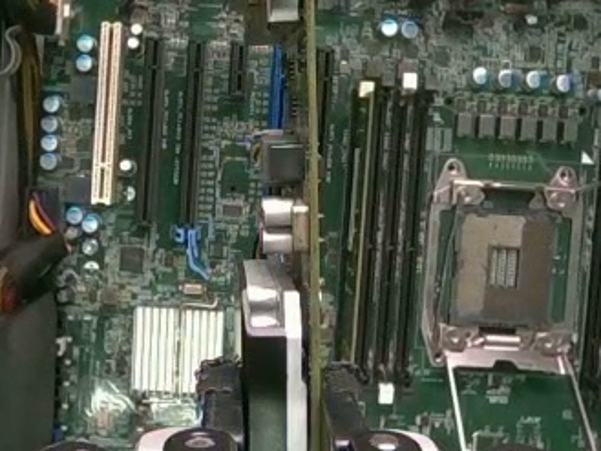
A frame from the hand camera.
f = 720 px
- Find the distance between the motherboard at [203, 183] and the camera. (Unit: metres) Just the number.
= 0.347
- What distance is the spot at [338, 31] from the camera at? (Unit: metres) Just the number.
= 0.347
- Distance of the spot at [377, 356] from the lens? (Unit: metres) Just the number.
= 0.362
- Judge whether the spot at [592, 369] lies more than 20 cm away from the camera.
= Yep.
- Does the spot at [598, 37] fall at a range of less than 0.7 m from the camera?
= Yep.
